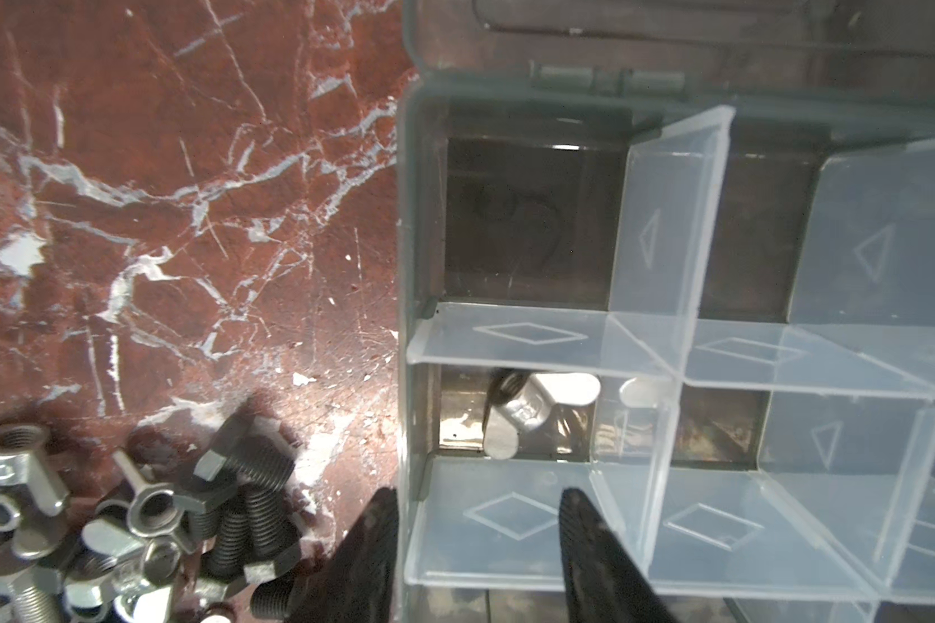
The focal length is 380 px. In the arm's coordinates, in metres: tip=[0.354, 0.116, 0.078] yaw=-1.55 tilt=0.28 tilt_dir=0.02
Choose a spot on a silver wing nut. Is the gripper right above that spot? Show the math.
Silver wing nut: pixel (526, 410)
Where the gripper would land: (478, 386)
Gap right in the image: about 0.018 m
Gap up in the image: about -0.002 m
Image right, in the arm's axes = (cos(yaw), sin(yaw)) = (cos(-1.55), sin(-1.55)) = (0.021, -1.000)
Image up, in the arm's axes = (-sin(yaw), cos(yaw)) = (1.000, 0.021)
Move = gap right * image right + gap up * image up = 0.018 * (0.021, -1.000) + (-0.002) * (1.000, 0.021) = (-0.002, -0.018) m
Goal = tip + move = (0.354, 0.116) + (-0.002, -0.018) = (0.352, 0.098) m
Length of the move = sqrt((-0.002)^2 + (-0.018)^2) = 0.018 m
Lined up (within 0.02 m)? 0.018 < 0.02, so yes
